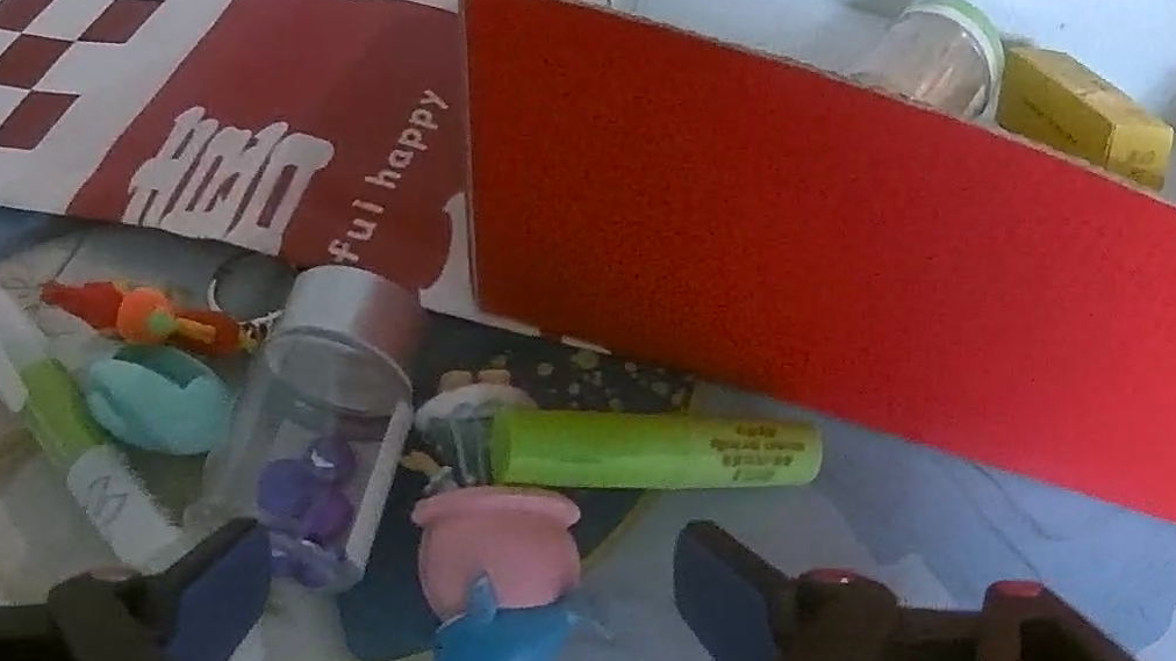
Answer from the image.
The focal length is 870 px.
From the middle of the image, which direction, right or left, should a sideways sweep go so that it reaches the border having never met the yellow block @ (1053,98)?
A. left B. right

A. left

If the pink pot-shaped toy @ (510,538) is pushed straight away from the yellow block @ (1053,98), which way does the pink pot-shaped toy slide in the image, left or right?
A. right B. left

B. left

In pixel coordinates with the origin at the top-left and y increasing downward, which has the smaller y value: the yellow block @ (1053,98) or the green tube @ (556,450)?
A. the green tube B. the yellow block

B. the yellow block

Which is safer from a crop that removes the bottom part of the photo, the green tube or the yellow block @ (1053,98)?
A. the green tube B. the yellow block

B. the yellow block

